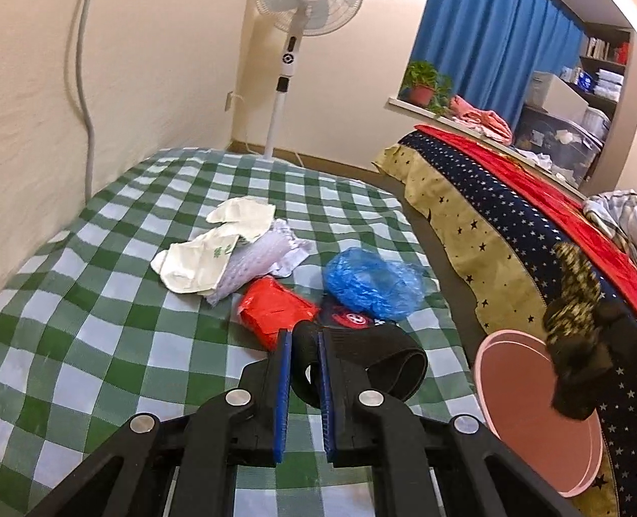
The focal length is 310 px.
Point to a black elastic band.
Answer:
[371, 365]

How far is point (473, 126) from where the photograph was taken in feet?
5.135

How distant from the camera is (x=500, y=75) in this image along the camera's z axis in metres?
1.837

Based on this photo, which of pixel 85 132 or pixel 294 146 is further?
pixel 294 146

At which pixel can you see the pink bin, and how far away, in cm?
(533,416), 35.0 cm

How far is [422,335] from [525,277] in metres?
0.322

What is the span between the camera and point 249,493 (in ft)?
0.474

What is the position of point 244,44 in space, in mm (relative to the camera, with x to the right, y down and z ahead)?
(-310, -930, 1090)

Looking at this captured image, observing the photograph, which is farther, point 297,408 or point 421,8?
point 421,8

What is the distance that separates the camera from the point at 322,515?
0.142 m

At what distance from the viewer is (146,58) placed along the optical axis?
0.365 m

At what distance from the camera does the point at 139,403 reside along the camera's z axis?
0.545ft

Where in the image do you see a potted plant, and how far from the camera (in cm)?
[424, 85], 157.6 cm

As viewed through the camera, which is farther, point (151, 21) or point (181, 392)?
point (151, 21)

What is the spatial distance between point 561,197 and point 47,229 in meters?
1.297

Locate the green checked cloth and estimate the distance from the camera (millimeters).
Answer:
(53, 335), 161 millimeters

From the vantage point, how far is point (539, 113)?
1.800m

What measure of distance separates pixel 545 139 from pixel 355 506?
2620 millimetres

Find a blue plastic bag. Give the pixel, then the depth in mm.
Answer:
[374, 282], 322 mm

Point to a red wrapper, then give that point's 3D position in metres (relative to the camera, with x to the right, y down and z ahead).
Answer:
(275, 310), at (-0.034, 0.042, 0.246)

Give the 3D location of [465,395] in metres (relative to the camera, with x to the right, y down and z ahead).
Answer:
(0.132, 0.122, 0.236)

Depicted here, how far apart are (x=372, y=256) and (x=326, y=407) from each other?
257 mm

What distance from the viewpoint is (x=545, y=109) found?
1716 mm
